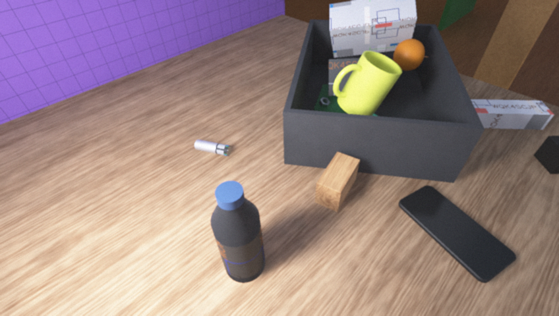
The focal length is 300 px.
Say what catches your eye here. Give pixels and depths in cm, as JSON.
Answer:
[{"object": "bottle", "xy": [238, 233], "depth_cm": 33.1}, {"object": "phone", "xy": [457, 234], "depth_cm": 44.7}, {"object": "battery", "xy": [213, 147], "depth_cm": 58.2}, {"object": "block", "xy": [336, 181], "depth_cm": 47.1}]

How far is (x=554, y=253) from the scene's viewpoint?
1.409 feet

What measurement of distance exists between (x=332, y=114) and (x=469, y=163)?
0.949ft

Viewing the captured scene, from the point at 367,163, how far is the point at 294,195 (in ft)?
0.462

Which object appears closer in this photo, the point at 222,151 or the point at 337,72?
the point at 222,151

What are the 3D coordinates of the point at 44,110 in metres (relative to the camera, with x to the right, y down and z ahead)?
(-0.558, -0.112, 0.717)

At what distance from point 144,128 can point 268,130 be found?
0.894 feet

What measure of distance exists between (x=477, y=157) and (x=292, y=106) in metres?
0.365

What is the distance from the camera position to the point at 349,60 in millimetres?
622

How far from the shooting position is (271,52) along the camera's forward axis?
0.905 m

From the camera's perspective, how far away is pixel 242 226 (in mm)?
330

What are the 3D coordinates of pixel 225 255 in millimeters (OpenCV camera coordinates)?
(-65, 117, 364)

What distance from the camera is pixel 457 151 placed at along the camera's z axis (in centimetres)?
47.9

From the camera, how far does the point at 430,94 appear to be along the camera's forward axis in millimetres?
668

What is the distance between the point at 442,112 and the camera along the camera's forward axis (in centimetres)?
58.6

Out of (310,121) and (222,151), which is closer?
(310,121)

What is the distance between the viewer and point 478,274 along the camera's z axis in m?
0.403
